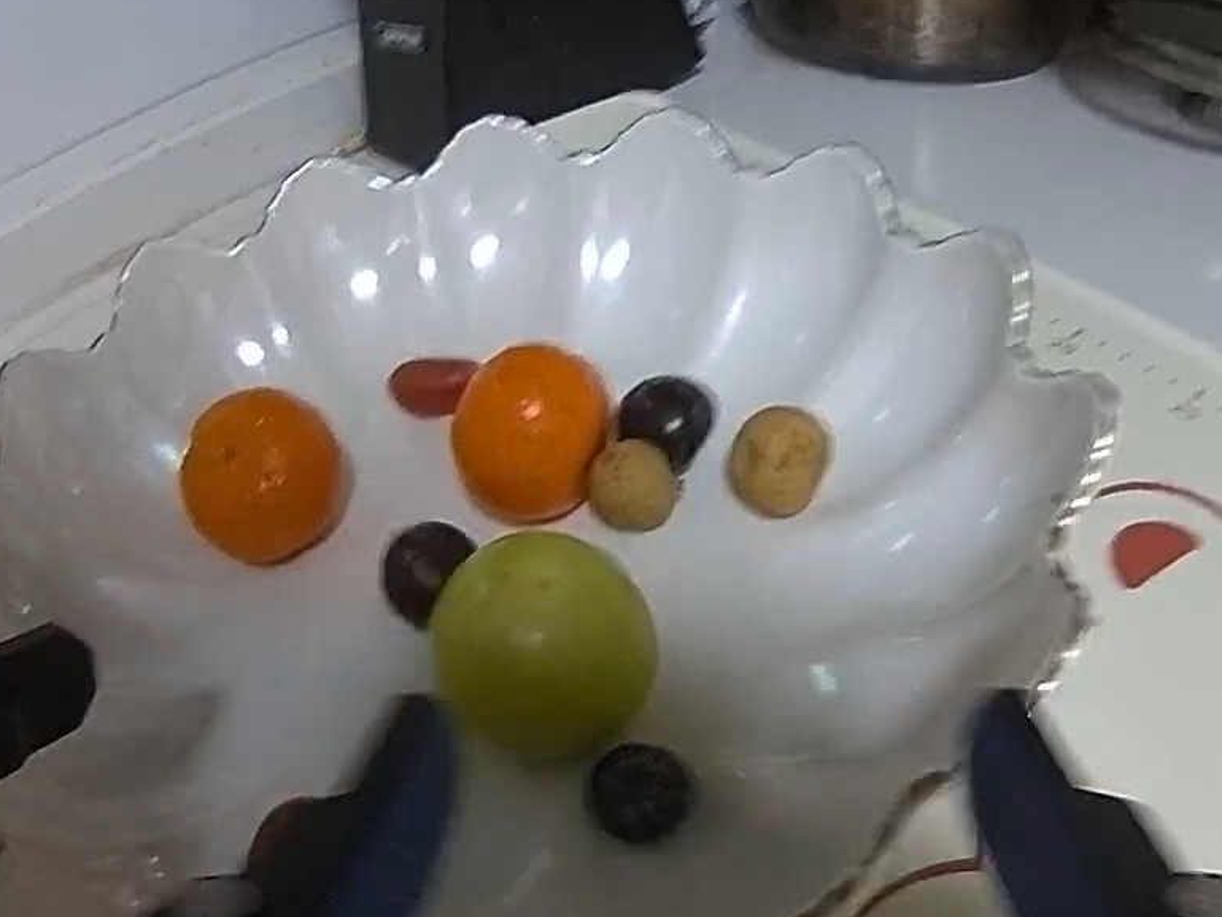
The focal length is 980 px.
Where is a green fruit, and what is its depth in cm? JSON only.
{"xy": [539, 634], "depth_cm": 18.6}
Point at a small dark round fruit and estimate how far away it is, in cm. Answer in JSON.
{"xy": [636, 785], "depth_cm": 18.8}
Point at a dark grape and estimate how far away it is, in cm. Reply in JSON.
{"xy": [672, 412], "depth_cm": 26.2}
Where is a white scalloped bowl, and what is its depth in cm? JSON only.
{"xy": [831, 642], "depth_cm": 22.4}
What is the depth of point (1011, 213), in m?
0.40
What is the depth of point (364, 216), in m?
0.30
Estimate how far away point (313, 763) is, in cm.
20.9
